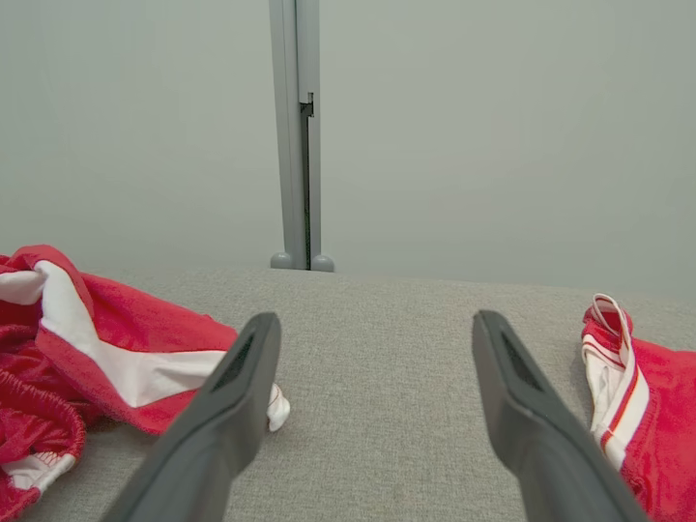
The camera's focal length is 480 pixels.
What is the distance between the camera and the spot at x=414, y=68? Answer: I'd estimate 0.716 m.
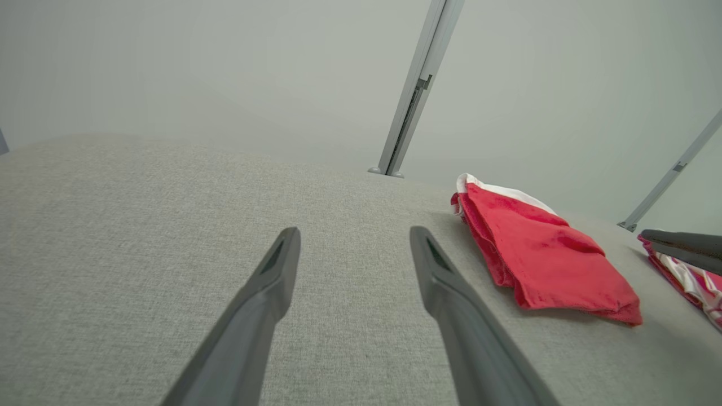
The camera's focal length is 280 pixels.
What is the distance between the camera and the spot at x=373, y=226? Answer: I'd estimate 0.300 m.
